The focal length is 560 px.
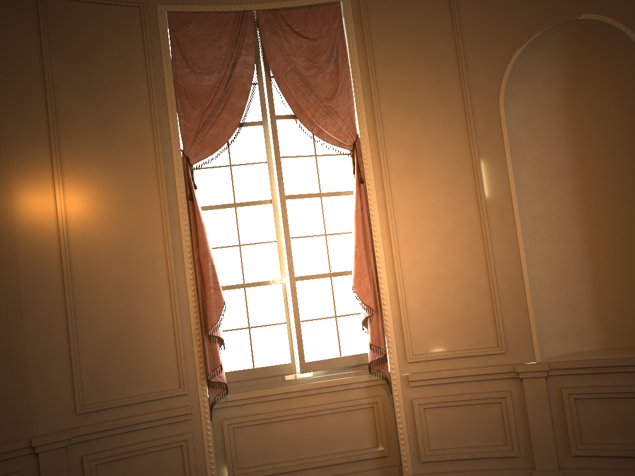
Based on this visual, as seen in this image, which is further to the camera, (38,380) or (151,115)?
(151,115)

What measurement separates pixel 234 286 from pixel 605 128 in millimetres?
2948

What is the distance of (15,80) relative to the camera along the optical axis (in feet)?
12.3

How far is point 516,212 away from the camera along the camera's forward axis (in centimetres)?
384

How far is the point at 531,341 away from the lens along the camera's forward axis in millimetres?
3749

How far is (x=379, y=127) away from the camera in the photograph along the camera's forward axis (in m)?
4.17

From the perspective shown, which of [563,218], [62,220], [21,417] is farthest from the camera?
[563,218]

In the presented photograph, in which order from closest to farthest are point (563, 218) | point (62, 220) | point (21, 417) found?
point (21, 417), point (62, 220), point (563, 218)

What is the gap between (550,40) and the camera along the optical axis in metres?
3.93

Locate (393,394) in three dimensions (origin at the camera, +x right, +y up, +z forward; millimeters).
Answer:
(551, -1131, 3978)

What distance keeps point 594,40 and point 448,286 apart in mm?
1977

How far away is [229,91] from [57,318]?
1967mm

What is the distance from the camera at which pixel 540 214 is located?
4.04m

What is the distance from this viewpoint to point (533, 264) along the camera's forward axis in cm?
391

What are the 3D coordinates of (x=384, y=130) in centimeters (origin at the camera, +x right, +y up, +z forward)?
(50, 80, 417)

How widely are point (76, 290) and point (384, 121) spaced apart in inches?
96.1

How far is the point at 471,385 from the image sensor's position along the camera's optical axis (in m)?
3.87

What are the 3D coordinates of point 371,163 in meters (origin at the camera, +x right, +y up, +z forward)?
(0.40, 0.55, 4.16)

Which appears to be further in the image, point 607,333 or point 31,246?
point 607,333

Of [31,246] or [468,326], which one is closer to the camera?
[31,246]

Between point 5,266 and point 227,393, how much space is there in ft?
5.40

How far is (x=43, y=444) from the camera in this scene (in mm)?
3406

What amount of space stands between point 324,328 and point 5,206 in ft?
7.40
